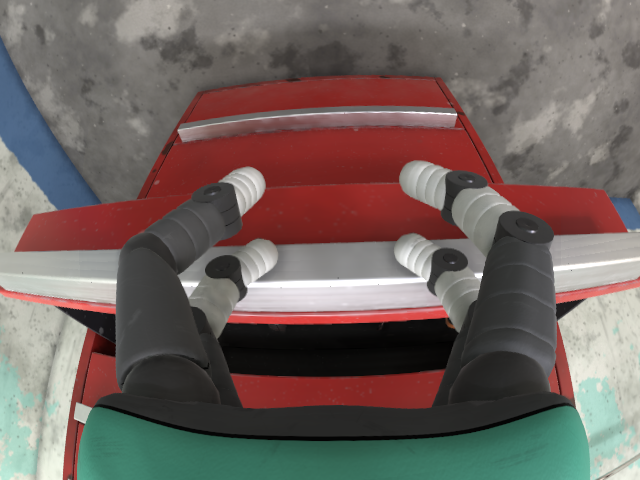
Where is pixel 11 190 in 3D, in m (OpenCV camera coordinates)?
(-1.009, -0.162, 0.630)

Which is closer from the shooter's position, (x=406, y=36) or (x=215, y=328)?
(x=215, y=328)

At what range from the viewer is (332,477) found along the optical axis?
0.97 inches

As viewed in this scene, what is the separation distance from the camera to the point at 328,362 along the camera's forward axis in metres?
0.552

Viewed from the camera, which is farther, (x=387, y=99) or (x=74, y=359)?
(x=74, y=359)

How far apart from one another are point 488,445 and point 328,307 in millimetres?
141

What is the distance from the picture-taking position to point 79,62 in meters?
0.608

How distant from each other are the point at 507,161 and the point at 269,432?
3.836 ft

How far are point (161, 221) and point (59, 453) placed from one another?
1.178m

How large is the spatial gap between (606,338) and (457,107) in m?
0.910

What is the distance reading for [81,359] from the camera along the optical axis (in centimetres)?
33.1

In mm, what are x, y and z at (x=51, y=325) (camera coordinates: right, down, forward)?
(-983, 313, 788)

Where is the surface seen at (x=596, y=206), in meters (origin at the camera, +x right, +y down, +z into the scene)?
(0.254, -0.031, 0.200)

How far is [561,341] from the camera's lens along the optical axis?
30.2cm

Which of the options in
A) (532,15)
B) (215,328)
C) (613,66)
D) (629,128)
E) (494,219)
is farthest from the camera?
(629,128)

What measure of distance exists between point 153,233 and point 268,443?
73mm

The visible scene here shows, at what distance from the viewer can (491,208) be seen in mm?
83

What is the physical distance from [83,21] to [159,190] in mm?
617

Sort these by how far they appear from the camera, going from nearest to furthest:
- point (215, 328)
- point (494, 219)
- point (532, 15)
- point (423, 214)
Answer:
point (494, 219) < point (215, 328) < point (423, 214) < point (532, 15)

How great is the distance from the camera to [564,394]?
0.261 meters

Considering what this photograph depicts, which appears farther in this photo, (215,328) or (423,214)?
(423,214)

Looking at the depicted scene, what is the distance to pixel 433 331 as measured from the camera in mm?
490

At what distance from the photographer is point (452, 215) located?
3.95 inches
